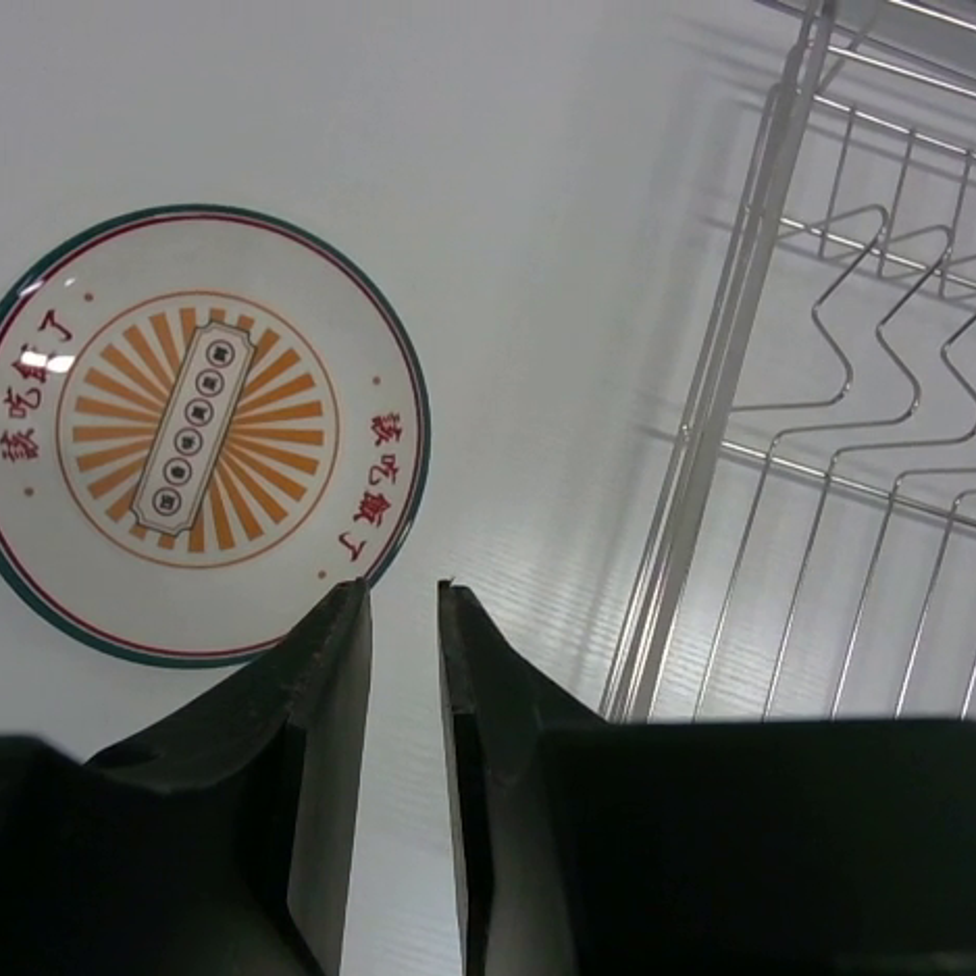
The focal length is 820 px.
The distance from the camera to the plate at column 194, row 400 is 14.2 inches.
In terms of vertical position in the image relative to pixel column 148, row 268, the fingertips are further down.
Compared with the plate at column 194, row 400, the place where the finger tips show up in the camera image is lower.
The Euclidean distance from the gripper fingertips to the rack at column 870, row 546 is 12.3 inches.
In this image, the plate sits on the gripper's left.
